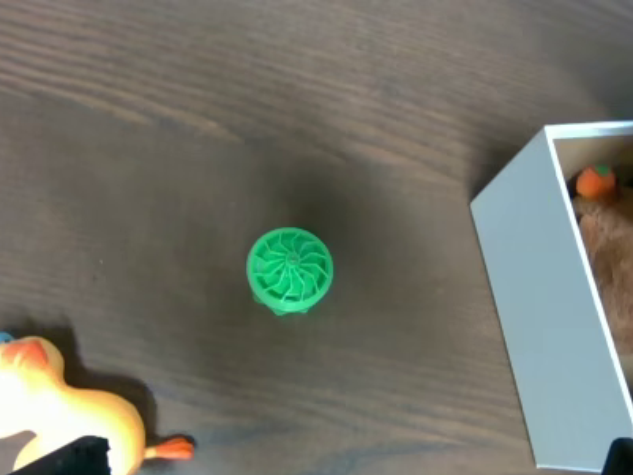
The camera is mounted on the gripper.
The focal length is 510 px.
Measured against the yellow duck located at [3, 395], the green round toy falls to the right in the image.
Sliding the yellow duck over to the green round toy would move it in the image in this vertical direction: up.
